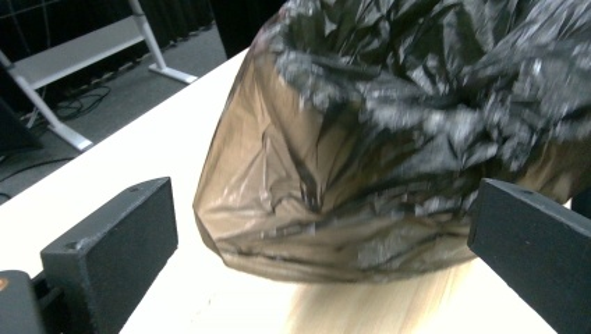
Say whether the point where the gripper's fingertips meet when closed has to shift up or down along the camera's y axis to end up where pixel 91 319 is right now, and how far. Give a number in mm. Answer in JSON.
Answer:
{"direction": "down", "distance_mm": 21}

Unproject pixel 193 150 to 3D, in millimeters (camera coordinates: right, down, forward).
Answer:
(-152, -24, 448)

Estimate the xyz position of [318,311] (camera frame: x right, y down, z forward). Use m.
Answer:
(0.021, 0.130, 0.272)

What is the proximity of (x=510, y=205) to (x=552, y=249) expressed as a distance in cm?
1.3

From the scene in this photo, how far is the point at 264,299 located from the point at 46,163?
1.78 metres

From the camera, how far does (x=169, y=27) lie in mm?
2384

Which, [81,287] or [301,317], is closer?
[81,287]

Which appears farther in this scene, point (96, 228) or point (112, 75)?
point (112, 75)

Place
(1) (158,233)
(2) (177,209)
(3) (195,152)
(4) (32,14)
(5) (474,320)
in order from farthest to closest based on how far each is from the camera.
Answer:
(4) (32,14)
(3) (195,152)
(2) (177,209)
(5) (474,320)
(1) (158,233)

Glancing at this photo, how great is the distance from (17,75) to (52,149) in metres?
0.40

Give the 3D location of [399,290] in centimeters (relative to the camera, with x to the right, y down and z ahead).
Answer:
(9.5, 11.3, 27.8)

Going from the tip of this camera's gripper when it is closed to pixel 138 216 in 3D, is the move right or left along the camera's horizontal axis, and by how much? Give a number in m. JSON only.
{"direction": "left", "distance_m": 0.047}

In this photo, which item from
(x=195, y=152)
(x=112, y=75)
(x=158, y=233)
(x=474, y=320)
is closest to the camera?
(x=158, y=233)

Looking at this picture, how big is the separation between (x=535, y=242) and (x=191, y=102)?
1.809ft

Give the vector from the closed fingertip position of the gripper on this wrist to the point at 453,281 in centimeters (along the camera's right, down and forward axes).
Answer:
(13.7, 9.9, 16.4)

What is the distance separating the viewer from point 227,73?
609 millimetres

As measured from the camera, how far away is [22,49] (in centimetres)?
163.6

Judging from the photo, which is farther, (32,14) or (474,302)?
(32,14)

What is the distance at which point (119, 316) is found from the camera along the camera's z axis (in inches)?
2.54

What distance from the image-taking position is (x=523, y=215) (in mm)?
69

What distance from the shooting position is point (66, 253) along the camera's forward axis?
0.174 feet

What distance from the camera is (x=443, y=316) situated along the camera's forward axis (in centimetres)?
25.8

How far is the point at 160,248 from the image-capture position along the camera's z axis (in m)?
0.08

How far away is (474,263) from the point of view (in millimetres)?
287

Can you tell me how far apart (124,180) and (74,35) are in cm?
191.8

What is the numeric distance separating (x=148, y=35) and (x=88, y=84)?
58.6cm

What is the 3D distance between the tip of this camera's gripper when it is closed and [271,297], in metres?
0.21
